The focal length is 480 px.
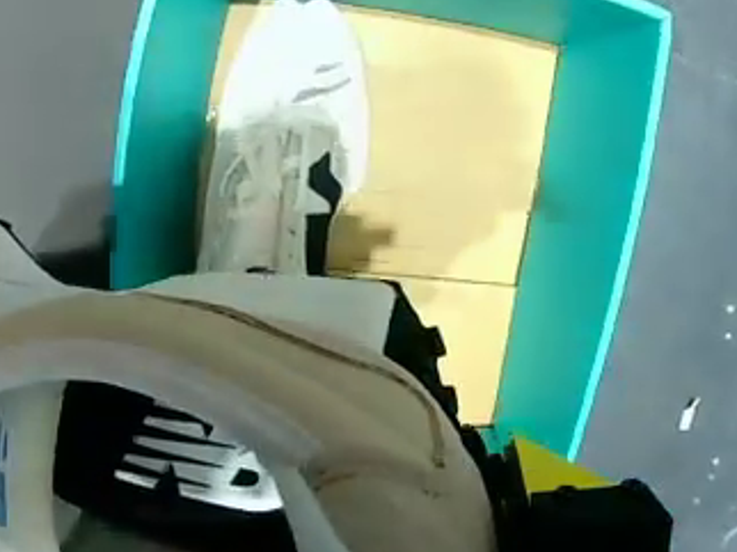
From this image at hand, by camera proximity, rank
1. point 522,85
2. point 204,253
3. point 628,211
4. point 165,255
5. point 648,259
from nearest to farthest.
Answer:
point 628,211
point 204,253
point 165,255
point 522,85
point 648,259

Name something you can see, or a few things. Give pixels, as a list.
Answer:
- cream shoe [181, 349]

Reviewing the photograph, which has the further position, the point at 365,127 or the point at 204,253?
the point at 365,127

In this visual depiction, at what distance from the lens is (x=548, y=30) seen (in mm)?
314

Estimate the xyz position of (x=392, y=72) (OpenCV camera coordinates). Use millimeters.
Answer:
(14, -156, 352)

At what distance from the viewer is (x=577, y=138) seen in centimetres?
31.9

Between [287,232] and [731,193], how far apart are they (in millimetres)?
440

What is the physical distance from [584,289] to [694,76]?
0.270 metres

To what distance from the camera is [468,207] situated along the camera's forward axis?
38.5 cm

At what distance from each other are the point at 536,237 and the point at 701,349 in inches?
10.63

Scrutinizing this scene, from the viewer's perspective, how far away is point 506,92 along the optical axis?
1.178 feet

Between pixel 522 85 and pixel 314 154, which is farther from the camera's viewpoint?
pixel 522 85

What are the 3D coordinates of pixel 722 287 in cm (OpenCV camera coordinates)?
(38.0, 1.4, 42.6)

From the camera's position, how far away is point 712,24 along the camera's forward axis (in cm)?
34.6

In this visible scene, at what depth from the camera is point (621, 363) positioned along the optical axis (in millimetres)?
443

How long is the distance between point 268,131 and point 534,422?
11.25 inches

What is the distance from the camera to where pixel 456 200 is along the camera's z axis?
0.382 meters

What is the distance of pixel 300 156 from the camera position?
286 millimetres
